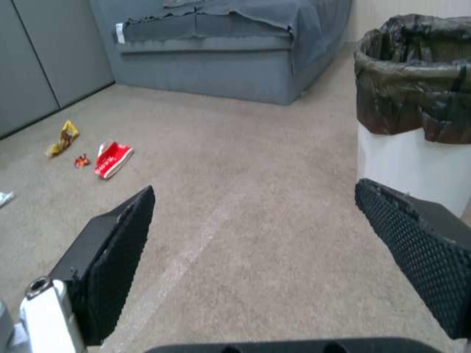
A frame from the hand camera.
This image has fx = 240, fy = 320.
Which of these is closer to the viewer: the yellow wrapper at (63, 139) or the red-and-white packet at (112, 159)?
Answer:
The red-and-white packet is in front.
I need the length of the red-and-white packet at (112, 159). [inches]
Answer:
Probably 5.8 in.
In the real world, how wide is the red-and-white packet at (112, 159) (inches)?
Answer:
3.6 in wide.
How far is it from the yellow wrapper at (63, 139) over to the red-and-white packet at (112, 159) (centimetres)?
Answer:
Just about 42.9 cm.
